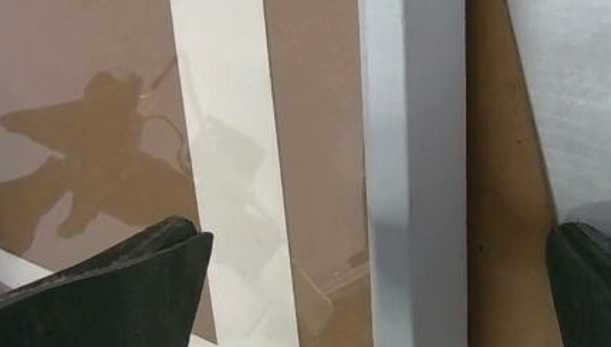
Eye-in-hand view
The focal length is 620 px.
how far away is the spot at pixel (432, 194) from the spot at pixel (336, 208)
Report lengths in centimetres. 4.9 cm
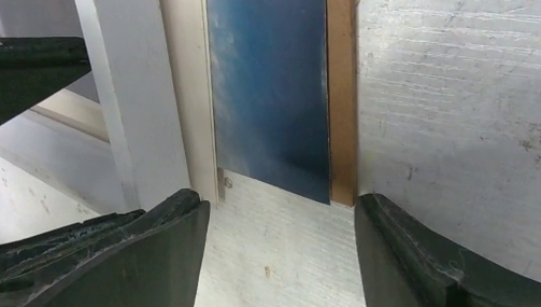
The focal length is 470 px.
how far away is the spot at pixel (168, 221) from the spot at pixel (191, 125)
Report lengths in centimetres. 8.1 cm
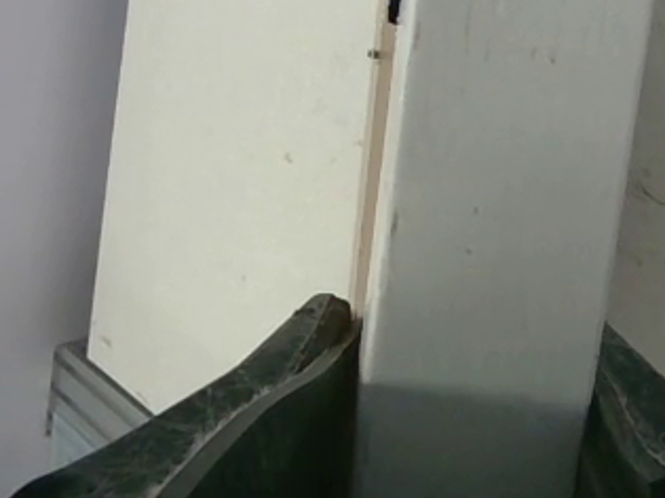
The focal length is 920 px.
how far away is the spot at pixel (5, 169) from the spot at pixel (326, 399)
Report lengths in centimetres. 72.6 cm
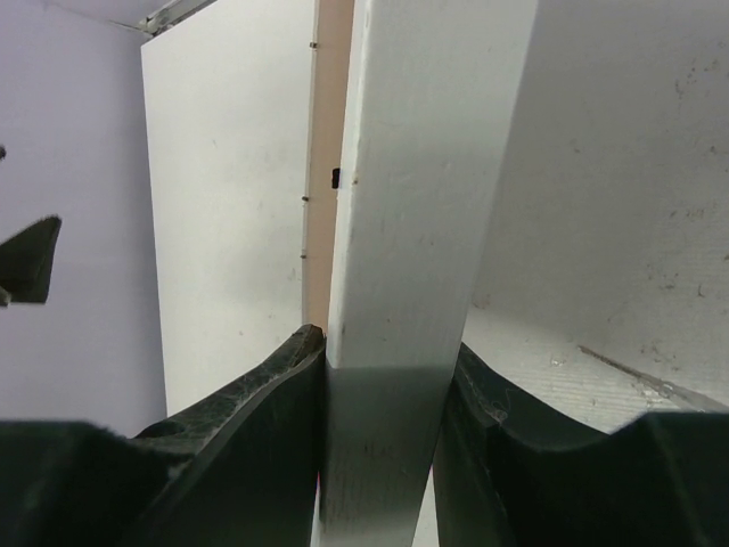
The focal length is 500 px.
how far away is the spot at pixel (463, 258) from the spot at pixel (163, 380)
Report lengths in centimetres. 89.3 cm
